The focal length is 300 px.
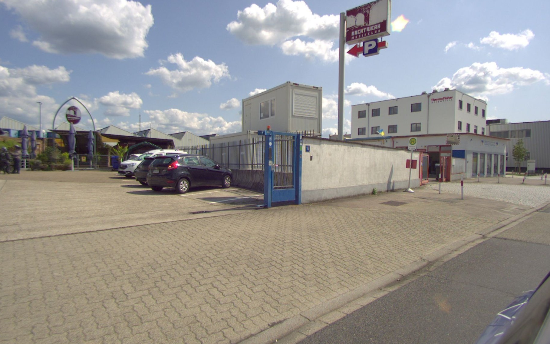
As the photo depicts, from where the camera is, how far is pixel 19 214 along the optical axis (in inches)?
261

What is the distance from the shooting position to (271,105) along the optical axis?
18281mm

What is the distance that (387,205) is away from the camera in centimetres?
971

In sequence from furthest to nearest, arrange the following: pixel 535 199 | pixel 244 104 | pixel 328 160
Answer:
pixel 244 104 > pixel 535 199 > pixel 328 160

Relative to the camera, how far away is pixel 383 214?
8244 mm

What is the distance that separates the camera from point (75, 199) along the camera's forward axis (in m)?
9.01

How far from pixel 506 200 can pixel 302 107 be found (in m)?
10.4

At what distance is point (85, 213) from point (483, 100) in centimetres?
7129

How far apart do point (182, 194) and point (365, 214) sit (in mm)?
6455

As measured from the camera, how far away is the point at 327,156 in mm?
9865

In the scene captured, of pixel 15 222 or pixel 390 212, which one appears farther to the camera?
pixel 390 212

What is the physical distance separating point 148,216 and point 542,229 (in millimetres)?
9516

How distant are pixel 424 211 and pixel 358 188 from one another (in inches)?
114

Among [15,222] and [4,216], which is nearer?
[15,222]

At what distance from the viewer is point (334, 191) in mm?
10277

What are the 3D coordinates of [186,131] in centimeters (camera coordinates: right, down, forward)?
(-2274, -1002, 7619)

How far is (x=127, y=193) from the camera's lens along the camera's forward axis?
10.9m

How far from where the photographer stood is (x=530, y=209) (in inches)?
437

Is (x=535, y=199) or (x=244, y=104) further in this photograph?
(x=244, y=104)

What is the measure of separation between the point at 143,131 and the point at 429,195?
74527 mm

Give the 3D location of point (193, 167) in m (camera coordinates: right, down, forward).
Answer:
(-3.13, -0.15, 11.42)

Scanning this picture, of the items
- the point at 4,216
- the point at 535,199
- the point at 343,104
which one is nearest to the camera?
the point at 4,216

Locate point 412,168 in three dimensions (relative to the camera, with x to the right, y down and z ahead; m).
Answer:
(6.62, -0.17, 14.72)
